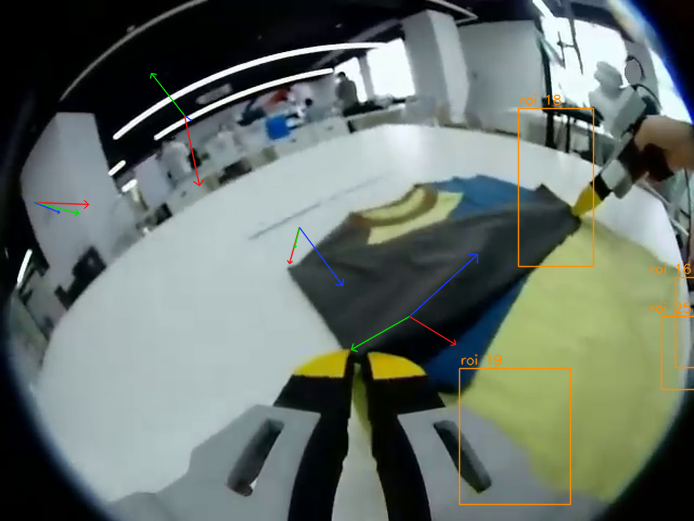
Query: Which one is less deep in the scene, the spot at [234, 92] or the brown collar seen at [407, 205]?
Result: It's the brown collar seen at [407, 205].
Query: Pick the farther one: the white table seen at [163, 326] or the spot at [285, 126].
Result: The farther one is the spot at [285, 126].
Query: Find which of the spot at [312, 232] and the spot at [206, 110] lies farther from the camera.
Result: That would be the spot at [206, 110].
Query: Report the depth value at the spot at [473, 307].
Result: Looks like 0.15 m.
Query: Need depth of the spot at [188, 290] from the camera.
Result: About 0.26 m.
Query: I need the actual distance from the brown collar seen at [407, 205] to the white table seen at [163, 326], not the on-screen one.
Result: That's roughly 0.36 m.
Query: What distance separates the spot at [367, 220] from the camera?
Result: It's 0.28 m away.
